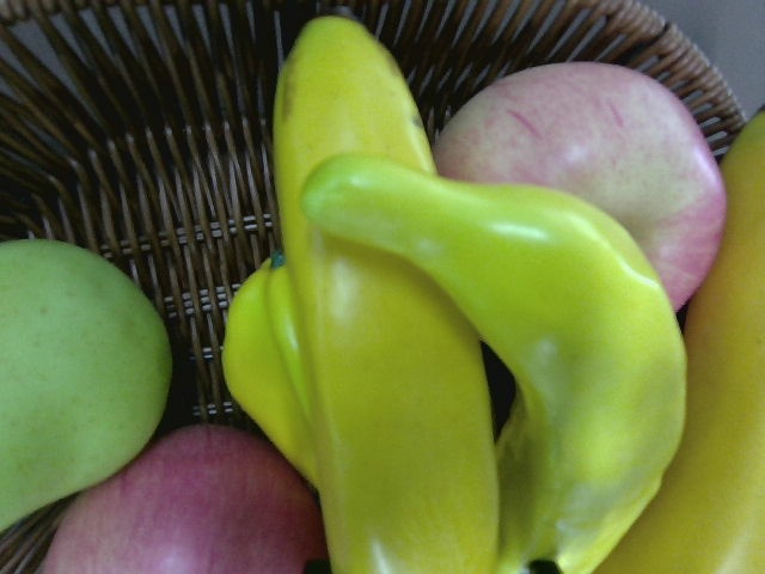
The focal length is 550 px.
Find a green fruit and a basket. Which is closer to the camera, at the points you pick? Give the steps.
Green fruit: pixel (73, 372), depth: about 13.0 cm
Basket: pixel (179, 145), depth: about 17.1 cm
Compare the depths: 13.0 < 17.1
Closer to the camera: green fruit
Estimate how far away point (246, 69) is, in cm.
15.4
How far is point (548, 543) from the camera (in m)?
0.110
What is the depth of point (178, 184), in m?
0.176
